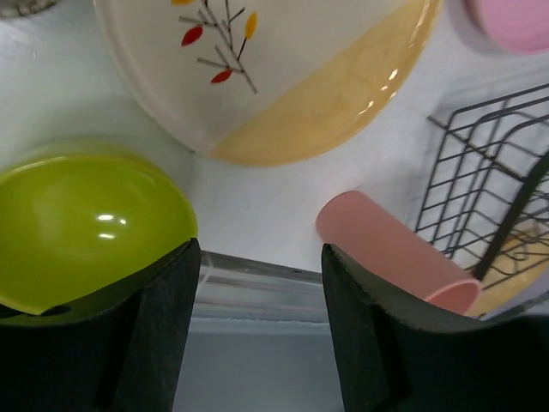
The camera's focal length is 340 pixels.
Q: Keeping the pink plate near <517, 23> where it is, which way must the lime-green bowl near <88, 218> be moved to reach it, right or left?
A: Right.
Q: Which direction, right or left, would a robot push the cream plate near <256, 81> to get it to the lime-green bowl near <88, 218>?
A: Left.
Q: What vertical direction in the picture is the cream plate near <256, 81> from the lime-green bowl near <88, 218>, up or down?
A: Up.
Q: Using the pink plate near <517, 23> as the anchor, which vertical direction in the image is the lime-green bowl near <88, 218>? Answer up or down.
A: Down.
